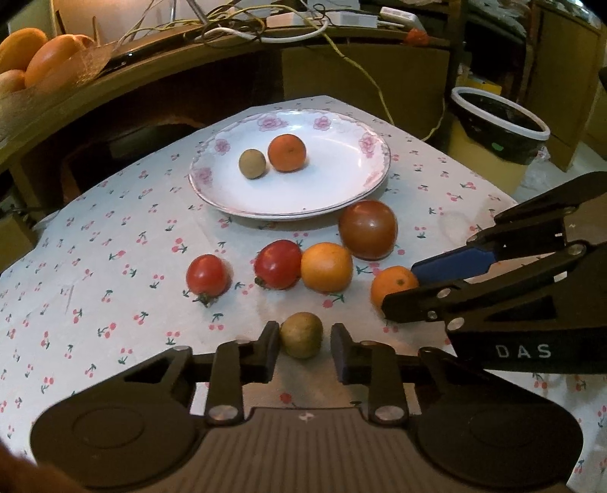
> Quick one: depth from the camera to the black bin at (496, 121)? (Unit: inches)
15.8
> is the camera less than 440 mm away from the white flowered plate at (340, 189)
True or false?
true
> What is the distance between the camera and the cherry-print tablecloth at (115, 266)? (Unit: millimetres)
203
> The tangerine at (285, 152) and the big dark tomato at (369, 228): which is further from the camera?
tangerine
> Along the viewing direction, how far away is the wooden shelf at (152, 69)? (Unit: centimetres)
23.4
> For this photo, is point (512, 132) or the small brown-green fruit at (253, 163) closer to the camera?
small brown-green fruit at (253, 163)
